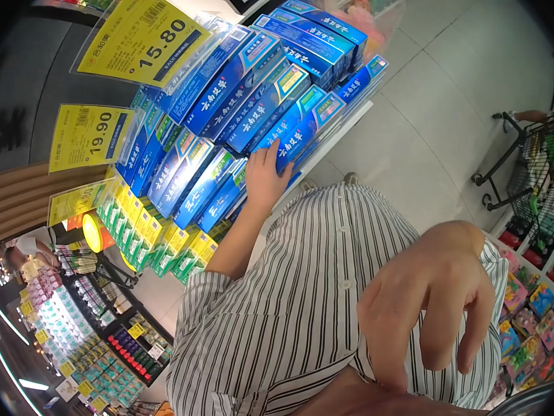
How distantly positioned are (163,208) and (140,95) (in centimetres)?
28.6

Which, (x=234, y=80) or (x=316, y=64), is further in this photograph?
(x=316, y=64)

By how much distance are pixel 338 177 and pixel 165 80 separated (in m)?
1.178

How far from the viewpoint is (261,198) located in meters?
0.418

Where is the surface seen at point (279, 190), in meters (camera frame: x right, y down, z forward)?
(0.005, -0.036, 0.424)

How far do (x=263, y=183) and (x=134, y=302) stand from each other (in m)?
2.866

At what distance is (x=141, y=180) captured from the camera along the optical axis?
0.428m

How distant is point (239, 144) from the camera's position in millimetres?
424

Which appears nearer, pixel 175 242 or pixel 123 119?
pixel 123 119

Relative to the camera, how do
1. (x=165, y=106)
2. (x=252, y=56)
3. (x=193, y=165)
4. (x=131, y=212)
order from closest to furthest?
(x=252, y=56) → (x=165, y=106) → (x=193, y=165) → (x=131, y=212)

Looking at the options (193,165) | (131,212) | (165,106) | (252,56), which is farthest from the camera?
(131,212)

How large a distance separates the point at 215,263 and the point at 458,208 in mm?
1592

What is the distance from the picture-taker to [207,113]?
0.320 m

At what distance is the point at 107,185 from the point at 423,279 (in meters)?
0.660

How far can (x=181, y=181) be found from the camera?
1.409 ft

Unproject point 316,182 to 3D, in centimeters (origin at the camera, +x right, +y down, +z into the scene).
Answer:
(25.9, -17.1, 137.6)

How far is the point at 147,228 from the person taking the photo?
463 millimetres

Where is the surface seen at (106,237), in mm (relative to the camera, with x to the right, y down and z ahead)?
(-575, 91, 537)

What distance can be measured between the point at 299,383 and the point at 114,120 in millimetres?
539

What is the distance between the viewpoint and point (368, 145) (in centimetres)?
118.2

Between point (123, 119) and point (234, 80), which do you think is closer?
point (234, 80)

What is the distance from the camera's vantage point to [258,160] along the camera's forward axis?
1.381 feet

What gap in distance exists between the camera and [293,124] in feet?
1.462
